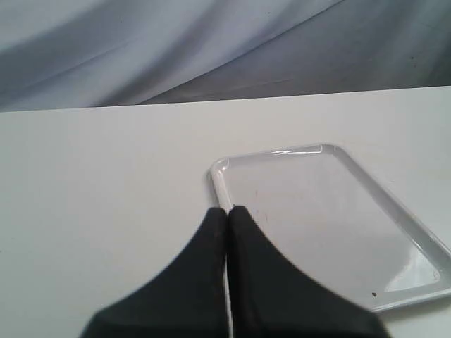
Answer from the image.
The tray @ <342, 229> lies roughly 279 millimetres from the fingertips.
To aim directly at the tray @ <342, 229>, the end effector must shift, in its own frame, down.
